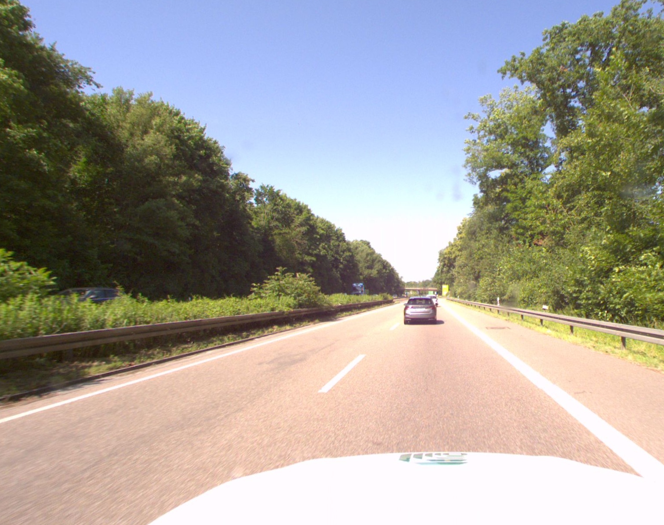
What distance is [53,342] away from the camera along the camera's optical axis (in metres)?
9.03

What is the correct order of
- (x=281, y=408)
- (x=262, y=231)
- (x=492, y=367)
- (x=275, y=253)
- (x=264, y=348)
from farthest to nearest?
(x=275, y=253) → (x=262, y=231) → (x=264, y=348) → (x=492, y=367) → (x=281, y=408)

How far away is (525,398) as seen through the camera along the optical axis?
556 cm

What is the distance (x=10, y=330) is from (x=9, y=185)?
22.3 metres

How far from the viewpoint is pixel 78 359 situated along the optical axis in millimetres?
10064

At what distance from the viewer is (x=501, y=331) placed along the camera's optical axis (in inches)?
632

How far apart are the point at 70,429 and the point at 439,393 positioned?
4.64m

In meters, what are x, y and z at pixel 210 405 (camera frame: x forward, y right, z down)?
(6.34, -1.62, 2.00)

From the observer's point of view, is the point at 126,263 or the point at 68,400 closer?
the point at 68,400

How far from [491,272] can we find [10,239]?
35.2 metres

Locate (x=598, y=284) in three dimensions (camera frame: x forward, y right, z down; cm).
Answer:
(1295, 920, 69)

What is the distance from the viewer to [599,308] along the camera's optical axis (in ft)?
46.2

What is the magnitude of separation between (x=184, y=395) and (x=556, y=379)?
20.2ft

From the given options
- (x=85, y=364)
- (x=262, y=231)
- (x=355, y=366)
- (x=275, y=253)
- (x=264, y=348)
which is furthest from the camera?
(x=275, y=253)

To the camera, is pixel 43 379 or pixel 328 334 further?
pixel 328 334

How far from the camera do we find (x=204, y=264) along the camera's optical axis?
158 feet

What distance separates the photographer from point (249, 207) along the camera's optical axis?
5589cm

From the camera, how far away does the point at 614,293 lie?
12880 mm

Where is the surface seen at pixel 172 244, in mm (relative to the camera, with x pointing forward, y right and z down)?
(39564, -12683, -1371)

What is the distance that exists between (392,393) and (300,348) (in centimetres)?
648

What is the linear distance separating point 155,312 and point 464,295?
62.6 m

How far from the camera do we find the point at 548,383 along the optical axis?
6.37 meters

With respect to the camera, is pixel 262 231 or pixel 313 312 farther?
pixel 262 231
